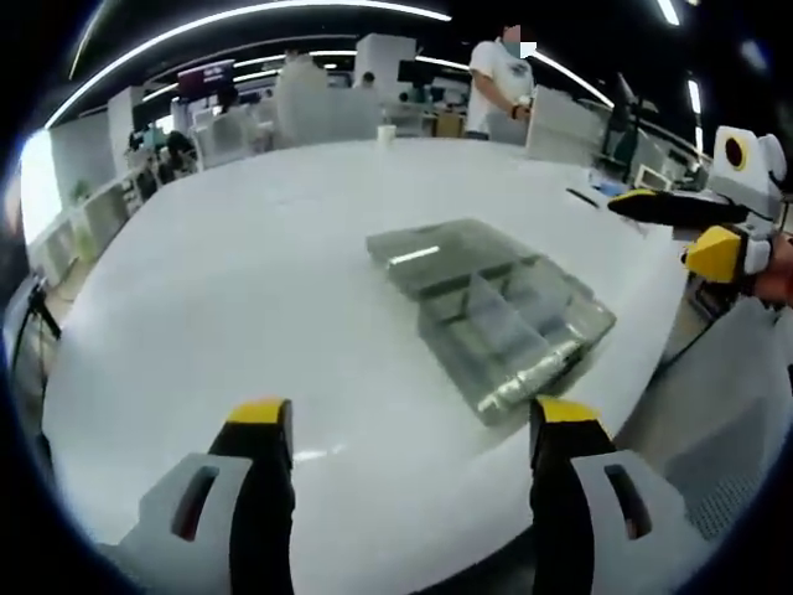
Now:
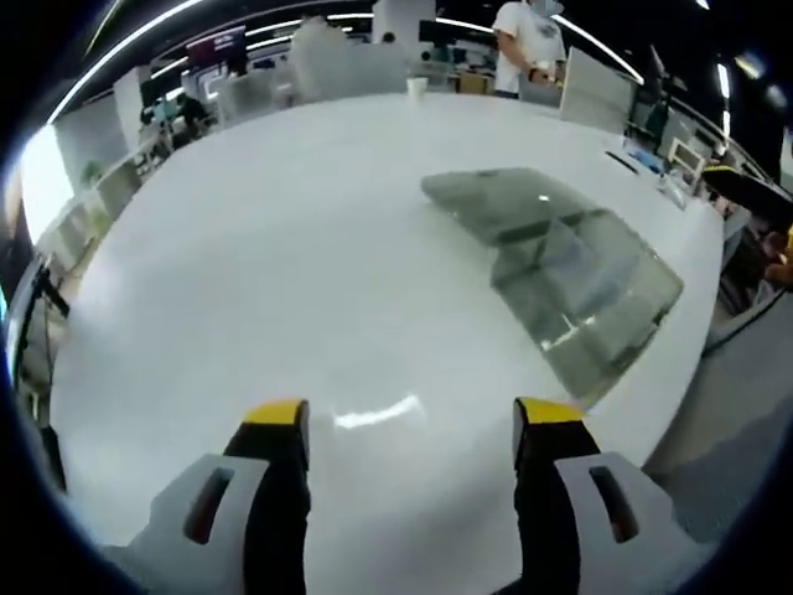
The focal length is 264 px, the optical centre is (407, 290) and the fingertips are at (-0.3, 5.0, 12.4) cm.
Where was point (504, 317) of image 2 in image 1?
[429, 364]
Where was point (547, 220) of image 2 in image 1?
[468, 274]
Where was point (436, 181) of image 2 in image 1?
[378, 240]
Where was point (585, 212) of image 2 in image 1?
[515, 261]
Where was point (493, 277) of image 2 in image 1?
[418, 328]
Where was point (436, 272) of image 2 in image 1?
[372, 323]
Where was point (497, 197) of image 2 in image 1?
[430, 253]
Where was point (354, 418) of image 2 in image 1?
[301, 453]
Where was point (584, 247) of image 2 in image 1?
[501, 298]
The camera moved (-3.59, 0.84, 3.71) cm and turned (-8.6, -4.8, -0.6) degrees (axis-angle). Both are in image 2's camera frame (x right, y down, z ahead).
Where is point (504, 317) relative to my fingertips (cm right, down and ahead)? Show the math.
In image 1: (429, 364)
Lens distortion: too large to triangulate
Depth by eye ≈ 18.0 cm
Right of the camera ≈ 7.0 cm
Down from the camera ≈ 2.0 cm
Offset = (right, down, depth) − fingertips = (7.0, 2.0, 18.0) − (-0.3, 5.0, 12.4) = (7.3, -3.0, 5.6) cm
Would the fingertips close on that exact spot? no
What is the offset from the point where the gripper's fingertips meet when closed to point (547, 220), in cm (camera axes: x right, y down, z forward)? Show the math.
In image 1: (468, 274)
Lens distortion: too large to triangulate
Depth by eye ≈ 18.4 cm
Right of the camera ≈ 11.1 cm
Down from the camera ≈ -5.6 cm
Offset = (right, down, depth) − fingertips = (11.1, -5.6, 18.4) − (-0.3, 5.0, 12.4) = (11.4, -10.6, 6.0) cm
Would the fingertips close on that exact spot? no
